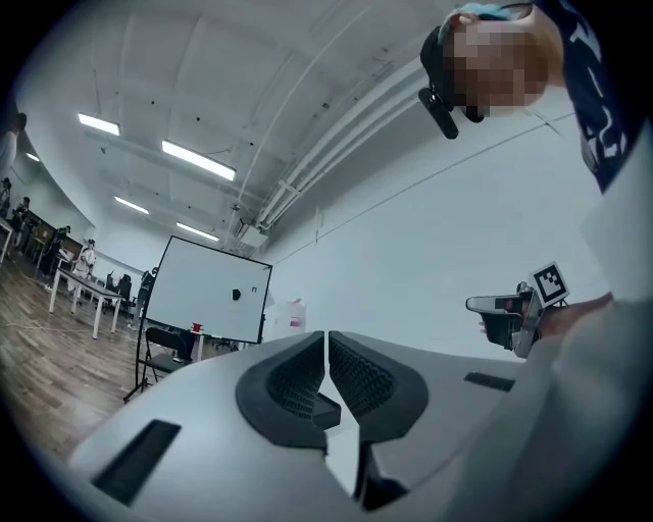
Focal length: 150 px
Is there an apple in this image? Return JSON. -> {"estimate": false}
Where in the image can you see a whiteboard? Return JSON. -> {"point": [209, 295]}
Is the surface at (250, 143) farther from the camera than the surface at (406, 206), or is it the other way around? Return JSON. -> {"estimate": "surface at (250, 143)"}
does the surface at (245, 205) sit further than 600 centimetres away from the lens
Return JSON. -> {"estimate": false}
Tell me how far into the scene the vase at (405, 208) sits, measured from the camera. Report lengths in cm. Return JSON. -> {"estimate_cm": null}
